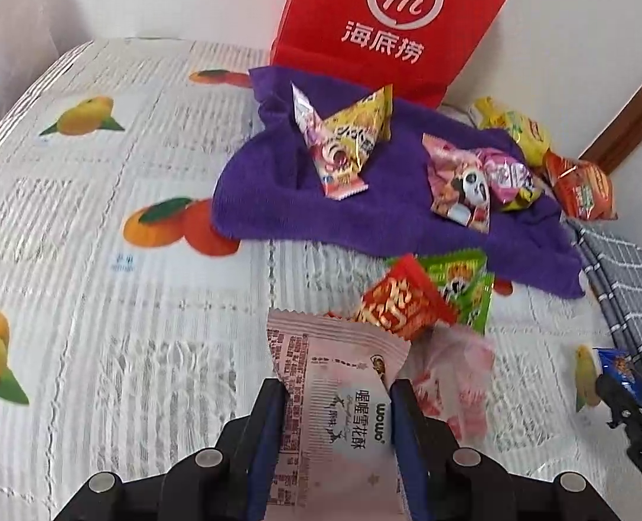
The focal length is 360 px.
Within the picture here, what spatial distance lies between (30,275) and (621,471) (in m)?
0.509

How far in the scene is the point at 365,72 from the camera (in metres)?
0.392

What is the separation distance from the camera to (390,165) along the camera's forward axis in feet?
1.133

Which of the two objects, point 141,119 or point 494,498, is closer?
point 494,498

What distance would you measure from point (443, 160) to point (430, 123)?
0.416 feet

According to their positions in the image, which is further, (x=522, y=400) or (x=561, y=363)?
(x=561, y=363)

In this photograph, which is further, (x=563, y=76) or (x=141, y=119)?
(x=563, y=76)

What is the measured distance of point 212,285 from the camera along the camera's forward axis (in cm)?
21.7

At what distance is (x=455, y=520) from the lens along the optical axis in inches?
2.21

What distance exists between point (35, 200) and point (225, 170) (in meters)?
0.152

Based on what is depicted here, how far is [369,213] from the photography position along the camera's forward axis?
248 mm

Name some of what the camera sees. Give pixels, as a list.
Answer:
- white lace-patterned cover (47, 254)

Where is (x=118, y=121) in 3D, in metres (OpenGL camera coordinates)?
(-0.185, 0.132, -0.280)

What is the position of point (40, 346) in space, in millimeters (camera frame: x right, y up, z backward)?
(-159, -43, -156)

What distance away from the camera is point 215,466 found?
2.75 inches

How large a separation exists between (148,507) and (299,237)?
20.6 cm

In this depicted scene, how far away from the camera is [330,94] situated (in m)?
0.363

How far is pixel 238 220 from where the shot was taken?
0.233m
